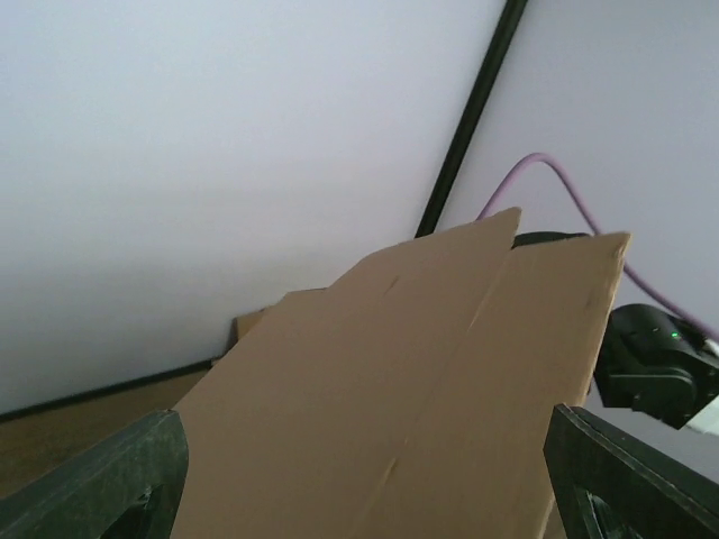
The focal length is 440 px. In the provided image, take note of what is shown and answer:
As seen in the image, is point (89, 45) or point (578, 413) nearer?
point (578, 413)

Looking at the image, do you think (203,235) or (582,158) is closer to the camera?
(203,235)

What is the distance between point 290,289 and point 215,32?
0.489 m

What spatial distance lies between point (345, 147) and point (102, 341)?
51.2 centimetres

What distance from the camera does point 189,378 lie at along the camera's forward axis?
2.583ft

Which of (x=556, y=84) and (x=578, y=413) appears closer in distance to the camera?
(x=578, y=413)

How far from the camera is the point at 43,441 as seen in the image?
24.20 inches

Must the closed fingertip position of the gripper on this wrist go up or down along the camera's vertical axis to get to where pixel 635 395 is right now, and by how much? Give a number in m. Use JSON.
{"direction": "down", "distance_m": 0.048}

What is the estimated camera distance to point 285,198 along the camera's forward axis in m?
0.761

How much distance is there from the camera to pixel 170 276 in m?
0.699

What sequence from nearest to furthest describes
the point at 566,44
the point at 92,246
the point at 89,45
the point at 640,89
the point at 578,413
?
the point at 578,413, the point at 89,45, the point at 92,246, the point at 640,89, the point at 566,44

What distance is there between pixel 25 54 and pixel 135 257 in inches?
11.15

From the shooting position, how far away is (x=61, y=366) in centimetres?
66.5

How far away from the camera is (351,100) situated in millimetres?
735

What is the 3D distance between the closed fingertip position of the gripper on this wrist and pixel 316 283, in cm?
85.1

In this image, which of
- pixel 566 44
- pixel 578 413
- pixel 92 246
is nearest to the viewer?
pixel 578 413

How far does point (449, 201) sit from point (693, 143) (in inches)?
18.64

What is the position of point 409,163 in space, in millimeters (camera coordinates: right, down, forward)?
(95, -229, 917)

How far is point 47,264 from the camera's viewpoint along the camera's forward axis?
57.1cm

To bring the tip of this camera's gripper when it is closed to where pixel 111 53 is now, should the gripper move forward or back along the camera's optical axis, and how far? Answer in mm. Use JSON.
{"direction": "forward", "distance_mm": 392}

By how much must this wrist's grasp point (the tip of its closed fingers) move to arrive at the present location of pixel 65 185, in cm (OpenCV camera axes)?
(-36.6, -14.2, 43.8)

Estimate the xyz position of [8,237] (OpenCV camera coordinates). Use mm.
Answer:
(-430, -43, 526)

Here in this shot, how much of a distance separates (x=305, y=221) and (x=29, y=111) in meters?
0.439

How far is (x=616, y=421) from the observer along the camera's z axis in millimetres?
814

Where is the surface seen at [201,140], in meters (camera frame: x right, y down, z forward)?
(-0.226, -0.184, 0.610)

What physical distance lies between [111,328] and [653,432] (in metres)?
0.930

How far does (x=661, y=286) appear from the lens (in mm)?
716
